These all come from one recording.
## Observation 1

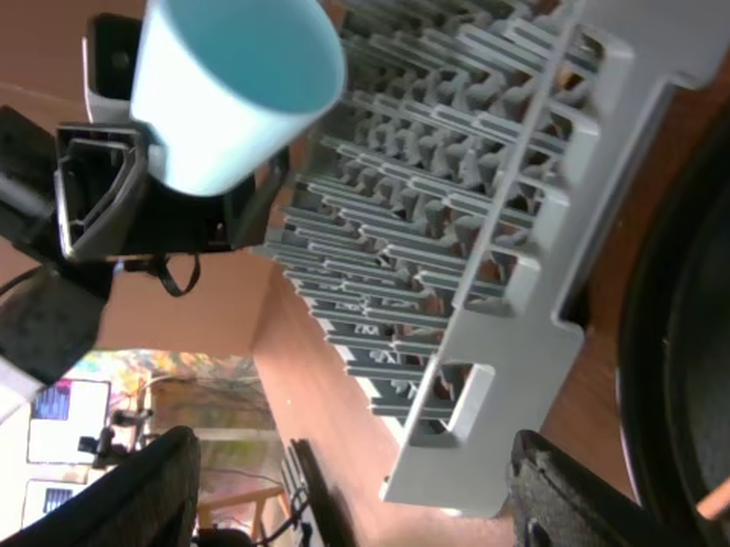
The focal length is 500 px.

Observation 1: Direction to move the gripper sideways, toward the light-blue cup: left.
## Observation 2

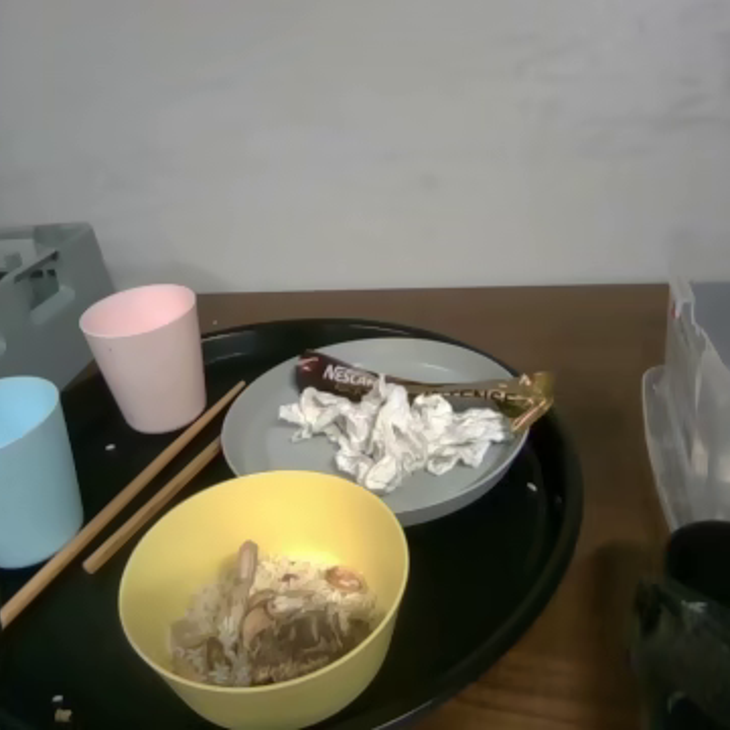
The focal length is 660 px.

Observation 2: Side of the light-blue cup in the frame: left.
